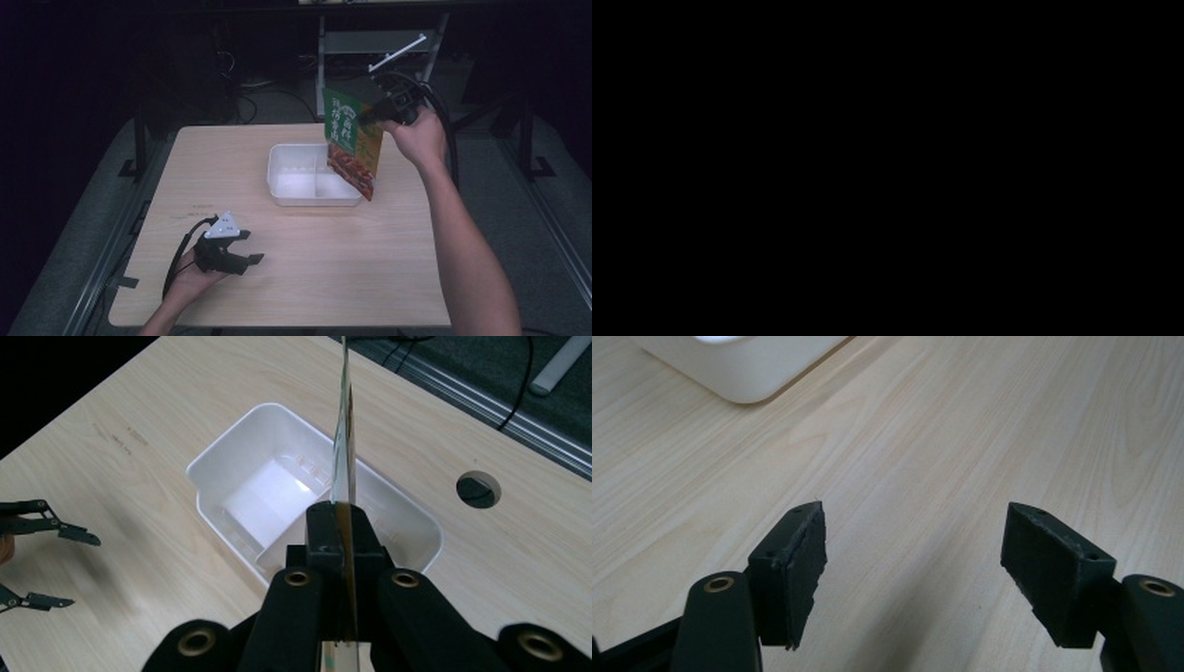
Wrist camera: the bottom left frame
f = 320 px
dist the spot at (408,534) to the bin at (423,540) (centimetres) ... 2.4
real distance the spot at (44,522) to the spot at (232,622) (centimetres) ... 22.0
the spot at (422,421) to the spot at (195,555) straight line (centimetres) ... 33.6
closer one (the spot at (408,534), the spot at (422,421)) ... spot at (408,534)
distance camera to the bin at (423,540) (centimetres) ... 29.5
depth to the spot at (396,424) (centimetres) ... 41.9
